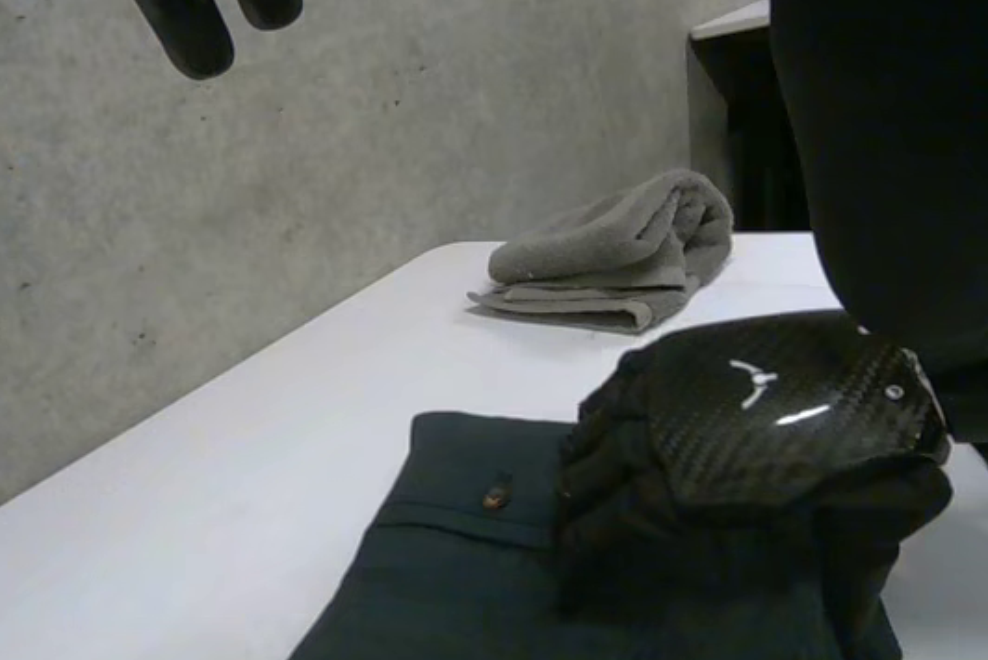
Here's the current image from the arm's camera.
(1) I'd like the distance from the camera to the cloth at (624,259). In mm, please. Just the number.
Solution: 651
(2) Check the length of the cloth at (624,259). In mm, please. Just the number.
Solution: 236
